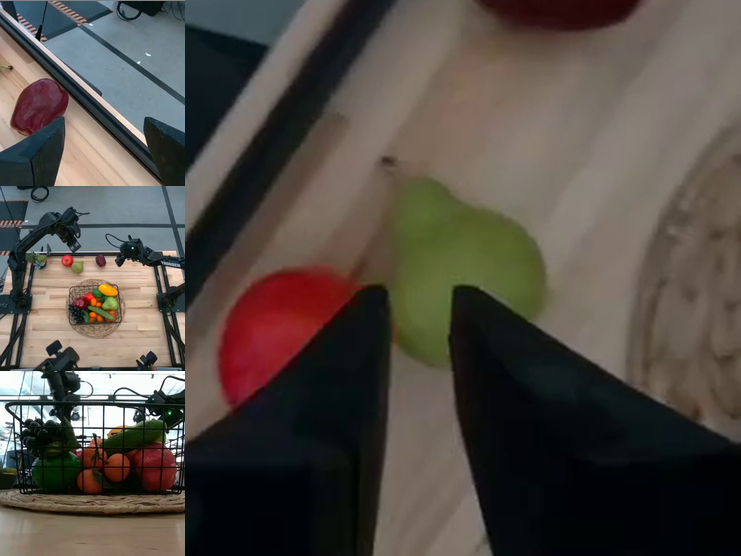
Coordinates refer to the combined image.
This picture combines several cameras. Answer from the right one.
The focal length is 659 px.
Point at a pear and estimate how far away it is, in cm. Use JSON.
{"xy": [464, 266], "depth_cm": 28.6}
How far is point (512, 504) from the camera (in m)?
0.08
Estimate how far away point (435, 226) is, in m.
0.30
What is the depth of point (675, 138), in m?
0.35
